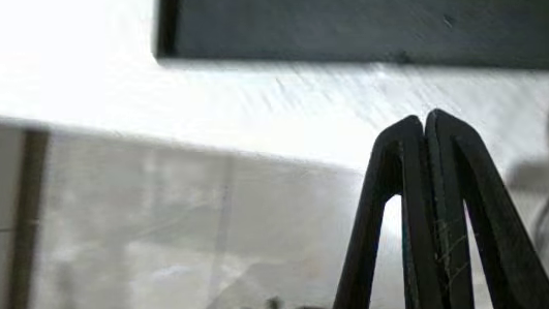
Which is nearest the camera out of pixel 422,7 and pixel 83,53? pixel 422,7
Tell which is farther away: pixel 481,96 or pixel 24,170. pixel 24,170
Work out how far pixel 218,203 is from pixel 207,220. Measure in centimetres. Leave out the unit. 4.0
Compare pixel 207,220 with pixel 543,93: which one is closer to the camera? pixel 543,93
